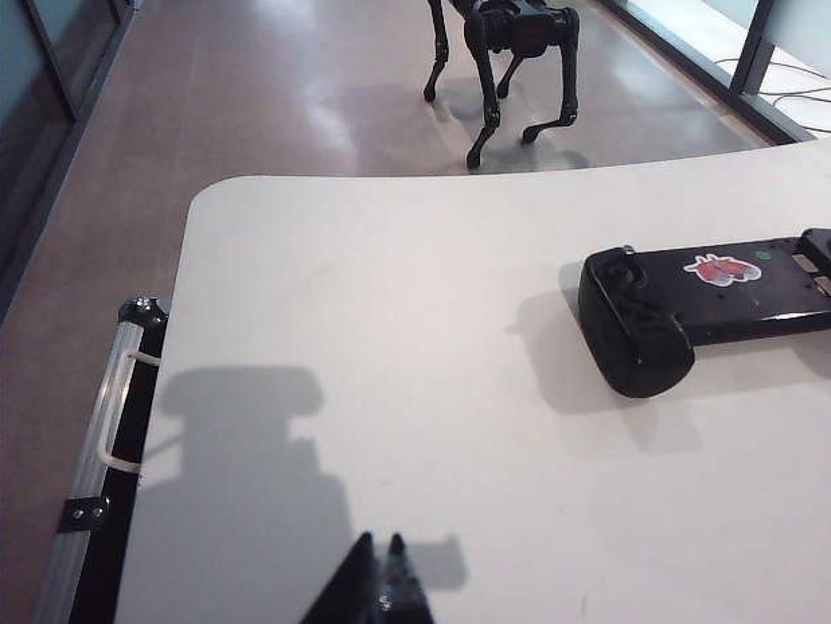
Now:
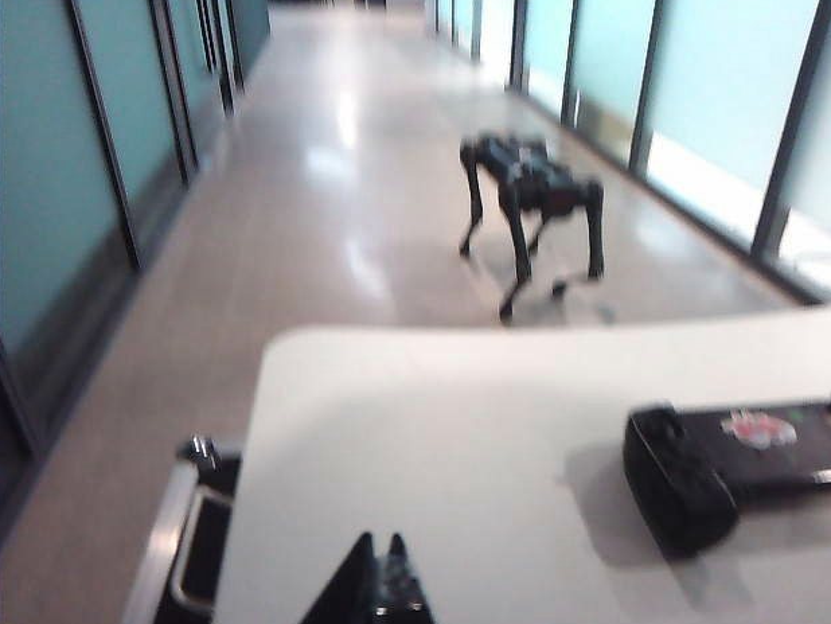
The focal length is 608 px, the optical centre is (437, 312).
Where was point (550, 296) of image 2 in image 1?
[520, 143]
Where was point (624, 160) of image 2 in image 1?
out of view
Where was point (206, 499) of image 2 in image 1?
[139, 362]
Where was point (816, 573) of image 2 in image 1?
[769, 413]
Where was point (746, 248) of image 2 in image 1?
[726, 88]
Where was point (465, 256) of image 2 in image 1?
[431, 101]
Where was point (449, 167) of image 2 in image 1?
[415, 2]
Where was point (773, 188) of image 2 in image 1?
[757, 26]
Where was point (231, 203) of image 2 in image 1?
[171, 43]
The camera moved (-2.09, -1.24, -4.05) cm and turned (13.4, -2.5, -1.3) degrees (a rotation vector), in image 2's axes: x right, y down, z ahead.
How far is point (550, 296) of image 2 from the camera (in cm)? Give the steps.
In image 1: (520, 143)
Lens distortion: small
Without the rotation = (520, 143) rotated by (-13.4, 2.5, 1.3) degrees = (546, 291)
Disparity in y = 291 - 296 = -5 px, too small to triangulate
Estimated depth ≈ 213.9 cm
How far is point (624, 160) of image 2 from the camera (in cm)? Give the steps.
In image 1: out of view, so can't triangulate
Estimated depth ≈ 337.6 cm
